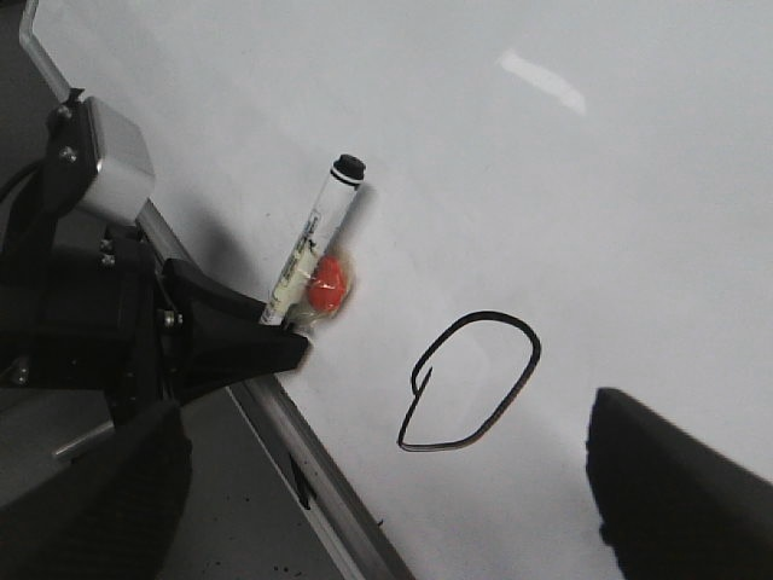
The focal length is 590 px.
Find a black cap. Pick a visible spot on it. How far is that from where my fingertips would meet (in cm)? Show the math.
Where the fingertips would meet: at (394, 438), depth ≈ 11.7 cm
Black cap: at (347, 166), depth ≈ 26.8 cm
Forward = object depth − fingertip depth = 26.8 − 11.7 = 15.1 cm
Right of the fingertips ≈ -2.1 cm
Down from the fingertips ≈ -8.2 cm
Distance = √(forward² + right² + down²) = √(15.1² + (-2.1)² + (-8.2)²) = 17.3 cm
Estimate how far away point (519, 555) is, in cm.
23.8
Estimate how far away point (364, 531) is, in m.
0.29
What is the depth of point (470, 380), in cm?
25.3
